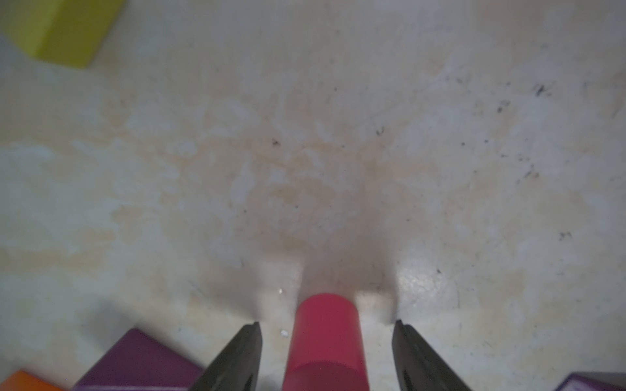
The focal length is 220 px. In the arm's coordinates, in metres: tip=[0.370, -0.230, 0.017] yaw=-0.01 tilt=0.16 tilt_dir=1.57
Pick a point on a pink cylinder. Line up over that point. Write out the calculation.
Pink cylinder: at (327, 341)
Spot straight below the gripper: (321, 323)
Gap right in the picture ~ 0.002 m
Gap up in the picture ~ 0.018 m, after correcting for the viewing angle (in raw pixels, the point is below the landing spot)
Picture right, in the arm's axes = (cos(yaw), sin(yaw)) = (cos(-0.01), sin(-0.01)) = (1.000, -0.010)
Picture up, in the arm's axes = (-sin(yaw), cos(yaw)) = (0.010, 1.000)
Move = gap right * picture right + gap up * picture up = 0.002 * (1.000, -0.010) + 0.018 * (0.010, 1.000) = (0.002, 0.018) m
Target = tip + move = (0.370, -0.230) + (0.002, 0.018) = (0.372, -0.212) m
Length of the move = sqrt(0.002**2 + 0.018**2) = 0.018 m
Lined up before the move (within 0.02 m)? 0.018 < 0.02, so yes
